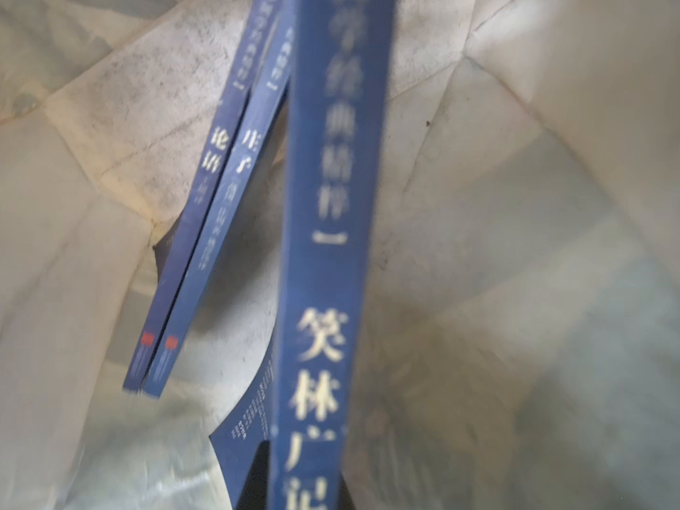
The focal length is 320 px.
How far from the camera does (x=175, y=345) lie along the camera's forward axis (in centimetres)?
13.2

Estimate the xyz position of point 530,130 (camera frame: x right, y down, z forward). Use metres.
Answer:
(0.095, -0.059, 0.181)

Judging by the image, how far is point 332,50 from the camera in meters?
0.043

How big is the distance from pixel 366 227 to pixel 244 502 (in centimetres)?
6.0

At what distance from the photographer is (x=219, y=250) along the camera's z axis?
0.127 meters

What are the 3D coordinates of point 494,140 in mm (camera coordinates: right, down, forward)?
(80, -57, 186)

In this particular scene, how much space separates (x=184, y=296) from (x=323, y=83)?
0.114 m

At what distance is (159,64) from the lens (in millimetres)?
146

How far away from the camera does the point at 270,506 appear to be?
0.170 feet

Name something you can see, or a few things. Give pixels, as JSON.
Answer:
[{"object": "navy book", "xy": [323, 264]}]

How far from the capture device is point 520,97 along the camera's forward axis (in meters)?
0.187

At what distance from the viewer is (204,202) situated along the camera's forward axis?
0.393 feet

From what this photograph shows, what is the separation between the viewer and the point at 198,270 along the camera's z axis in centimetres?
12.8
